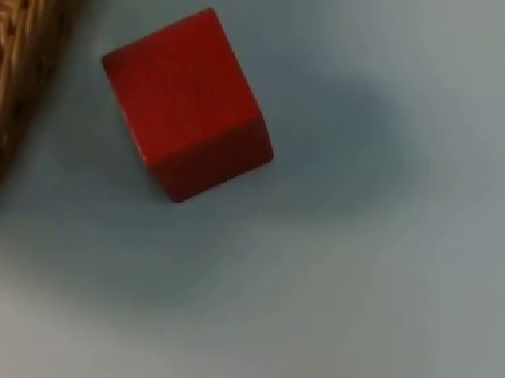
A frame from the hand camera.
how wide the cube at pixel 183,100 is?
5 centimeters
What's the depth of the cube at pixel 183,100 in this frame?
31 centimeters
